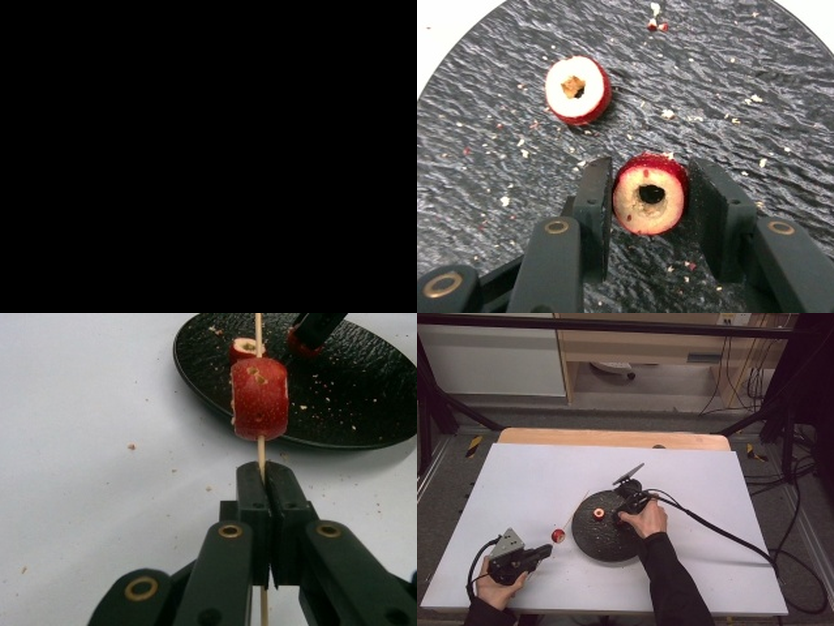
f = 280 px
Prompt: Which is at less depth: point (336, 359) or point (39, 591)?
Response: point (39, 591)

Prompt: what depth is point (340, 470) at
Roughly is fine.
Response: 0.18 m

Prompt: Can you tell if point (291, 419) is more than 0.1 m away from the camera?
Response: yes

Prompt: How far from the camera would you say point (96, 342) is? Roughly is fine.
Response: 0.26 m

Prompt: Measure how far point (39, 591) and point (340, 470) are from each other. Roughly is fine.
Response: 0.18 m

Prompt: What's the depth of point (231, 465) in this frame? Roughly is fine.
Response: 0.18 m

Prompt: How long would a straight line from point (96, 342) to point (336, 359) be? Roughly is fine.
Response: 0.22 m

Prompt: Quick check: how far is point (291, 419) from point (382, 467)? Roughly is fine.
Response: 0.07 m

